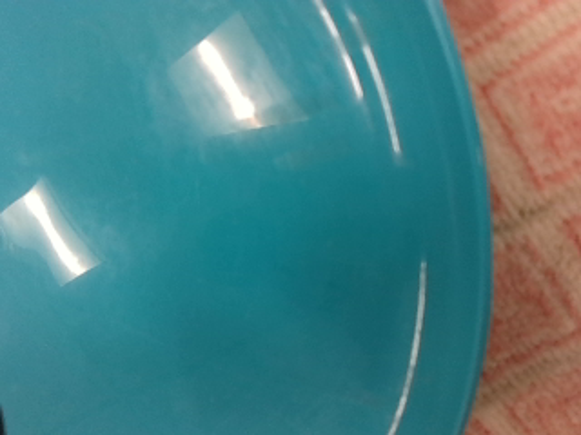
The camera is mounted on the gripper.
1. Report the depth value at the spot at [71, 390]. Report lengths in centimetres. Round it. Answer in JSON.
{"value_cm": 10}
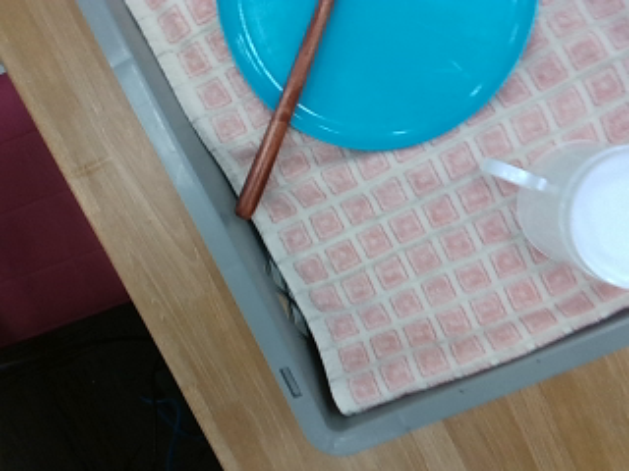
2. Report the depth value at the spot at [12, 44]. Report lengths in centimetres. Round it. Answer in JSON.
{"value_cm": 45}
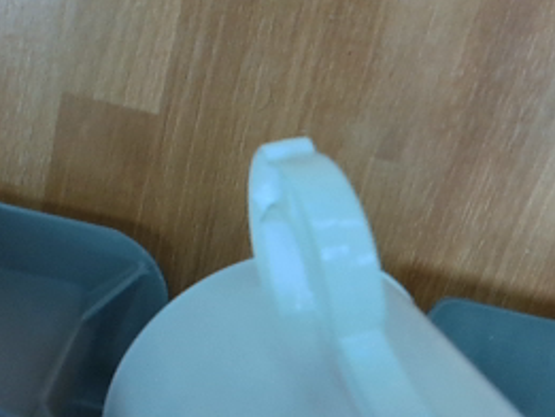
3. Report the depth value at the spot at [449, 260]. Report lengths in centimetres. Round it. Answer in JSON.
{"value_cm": 21}
